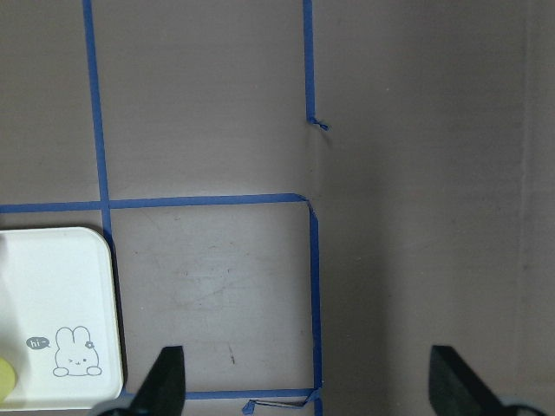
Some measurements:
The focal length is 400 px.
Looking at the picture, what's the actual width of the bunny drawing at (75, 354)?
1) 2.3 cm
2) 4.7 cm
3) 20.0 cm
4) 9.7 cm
2)
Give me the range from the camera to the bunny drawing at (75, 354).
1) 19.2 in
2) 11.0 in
1)
